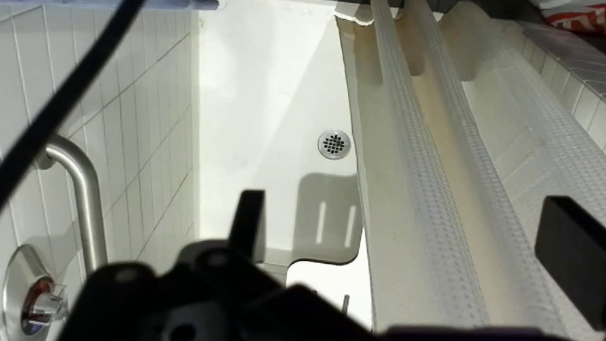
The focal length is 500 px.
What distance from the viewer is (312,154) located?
68.47 inches

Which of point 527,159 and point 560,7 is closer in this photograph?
point 527,159

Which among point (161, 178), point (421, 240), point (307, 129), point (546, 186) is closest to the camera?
point (421, 240)

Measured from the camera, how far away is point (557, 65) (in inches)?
44.88

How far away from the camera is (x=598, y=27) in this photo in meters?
1.317

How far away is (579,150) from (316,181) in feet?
3.902

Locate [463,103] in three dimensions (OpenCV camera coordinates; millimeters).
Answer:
(245, -102, 757)

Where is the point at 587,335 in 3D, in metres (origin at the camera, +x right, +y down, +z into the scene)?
(0.241, 0.140, 0.424)

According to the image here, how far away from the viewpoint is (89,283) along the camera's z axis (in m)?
0.103

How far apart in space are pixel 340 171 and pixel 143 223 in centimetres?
72.0

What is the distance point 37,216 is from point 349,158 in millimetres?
1108

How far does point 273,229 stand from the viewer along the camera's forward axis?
6.226 feet

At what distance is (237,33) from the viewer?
157.1cm

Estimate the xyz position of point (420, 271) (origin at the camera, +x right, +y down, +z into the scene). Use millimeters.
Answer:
(101, 87, 435)

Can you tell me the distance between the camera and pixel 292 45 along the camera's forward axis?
1.571 metres

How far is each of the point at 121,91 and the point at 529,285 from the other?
0.888 meters

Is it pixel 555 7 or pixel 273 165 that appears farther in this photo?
pixel 273 165

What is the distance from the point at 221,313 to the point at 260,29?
1.531 m

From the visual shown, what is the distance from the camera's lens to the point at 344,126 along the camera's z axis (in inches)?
66.19

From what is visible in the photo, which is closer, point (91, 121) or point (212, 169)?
point (91, 121)

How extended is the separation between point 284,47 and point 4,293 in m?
1.080

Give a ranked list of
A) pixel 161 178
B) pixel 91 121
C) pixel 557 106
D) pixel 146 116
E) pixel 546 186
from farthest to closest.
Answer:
pixel 161 178 → pixel 146 116 → pixel 91 121 → pixel 557 106 → pixel 546 186

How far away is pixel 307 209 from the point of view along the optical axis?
1.840 m
